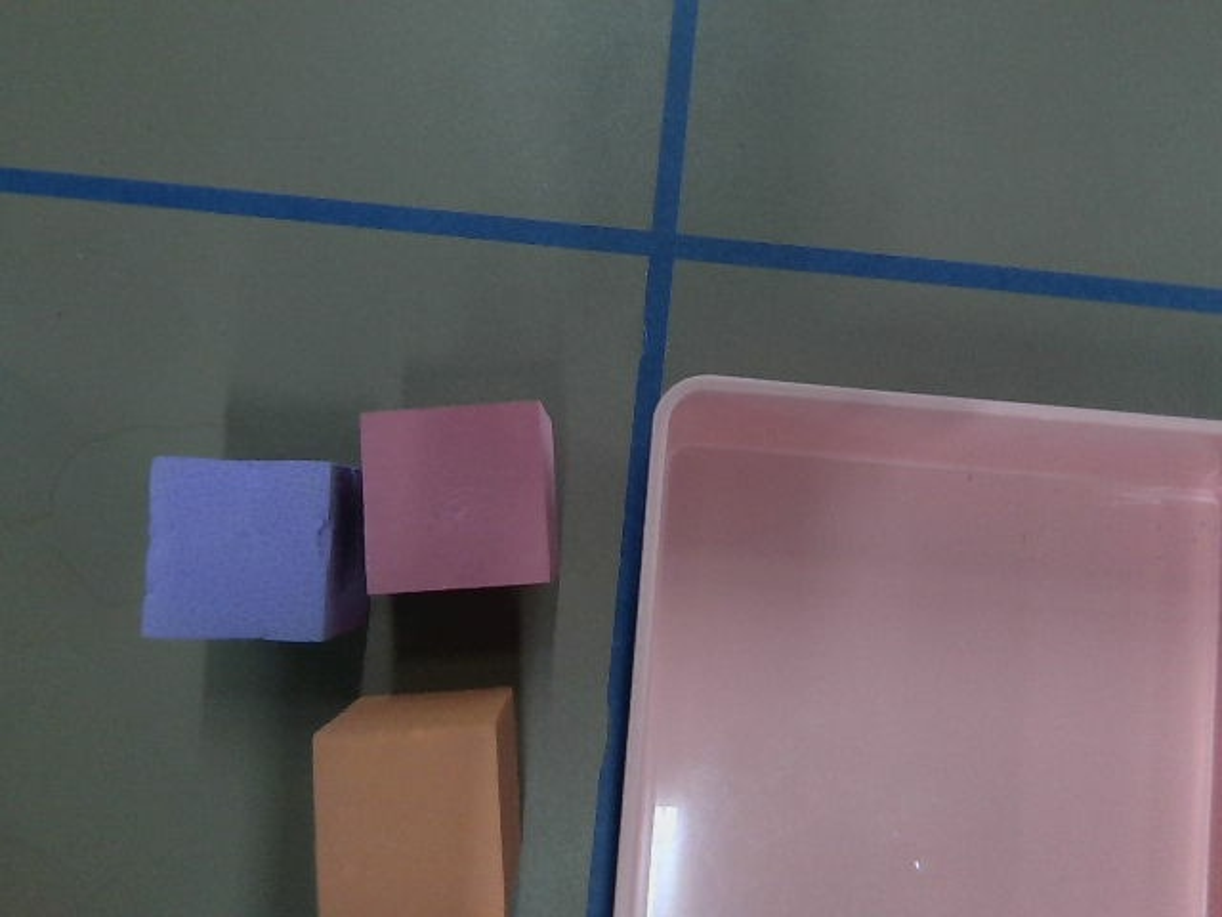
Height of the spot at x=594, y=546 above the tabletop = 0.0 in
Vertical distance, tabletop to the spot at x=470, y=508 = 2.5 in
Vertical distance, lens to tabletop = 13.7 in
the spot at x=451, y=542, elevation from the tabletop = 2.5 in
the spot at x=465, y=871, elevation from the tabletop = 2.7 in
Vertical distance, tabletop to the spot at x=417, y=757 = 2.7 in
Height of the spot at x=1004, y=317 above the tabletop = 0.0 in
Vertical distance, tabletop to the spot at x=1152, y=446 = 0.9 in
